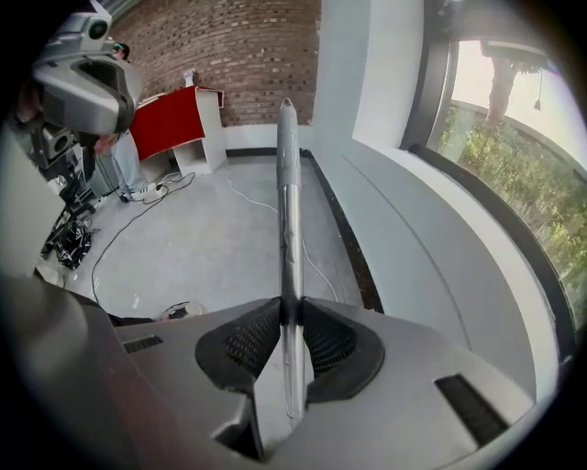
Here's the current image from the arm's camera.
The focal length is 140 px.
What's the extra depth of the point at <180, 231> beyond the broom at pixel <289, 184>?
Roughly 47.2 cm
From the camera, how far is the point at <296, 217>?
Roughly 11.6 cm
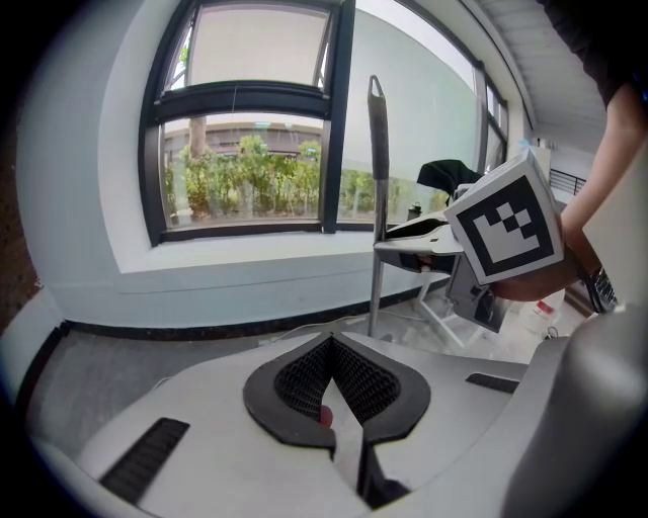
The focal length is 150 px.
From the camera, how far is the point at <403, 197>?
Roughly 100.5 cm
